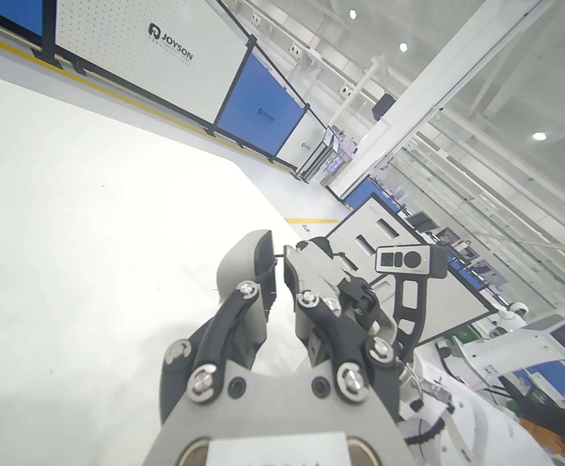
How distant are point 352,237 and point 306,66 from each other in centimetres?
515.3

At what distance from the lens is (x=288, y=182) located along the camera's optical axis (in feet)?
9.800

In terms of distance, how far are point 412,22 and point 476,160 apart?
2712 millimetres

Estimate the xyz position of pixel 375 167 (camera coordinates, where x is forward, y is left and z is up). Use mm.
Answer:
(3548, -1745, 1401)

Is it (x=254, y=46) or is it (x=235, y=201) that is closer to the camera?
(x=235, y=201)

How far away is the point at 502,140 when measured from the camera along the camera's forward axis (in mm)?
3365

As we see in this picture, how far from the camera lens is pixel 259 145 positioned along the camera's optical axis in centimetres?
284.0

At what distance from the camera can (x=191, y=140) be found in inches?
75.32

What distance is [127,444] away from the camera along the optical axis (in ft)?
0.448

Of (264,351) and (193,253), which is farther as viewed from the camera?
(193,253)

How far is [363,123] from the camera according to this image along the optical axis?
432.2 cm

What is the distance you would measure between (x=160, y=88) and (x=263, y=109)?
3.693ft

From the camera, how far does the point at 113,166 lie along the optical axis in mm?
309

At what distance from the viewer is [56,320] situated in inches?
6.23

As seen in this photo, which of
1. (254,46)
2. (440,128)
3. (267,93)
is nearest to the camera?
(254,46)

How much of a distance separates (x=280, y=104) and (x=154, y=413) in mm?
3042

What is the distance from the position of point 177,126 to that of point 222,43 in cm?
83.1

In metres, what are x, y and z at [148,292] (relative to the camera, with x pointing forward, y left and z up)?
(0.219, 0.145, -0.052)

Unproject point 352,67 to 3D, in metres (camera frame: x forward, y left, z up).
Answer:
(4.264, -1.594, 3.890)

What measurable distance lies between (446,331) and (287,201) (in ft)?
6.289

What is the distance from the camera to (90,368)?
15.2cm

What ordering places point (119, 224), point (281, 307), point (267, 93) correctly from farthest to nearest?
1. point (267, 93)
2. point (281, 307)
3. point (119, 224)

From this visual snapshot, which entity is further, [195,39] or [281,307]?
[195,39]
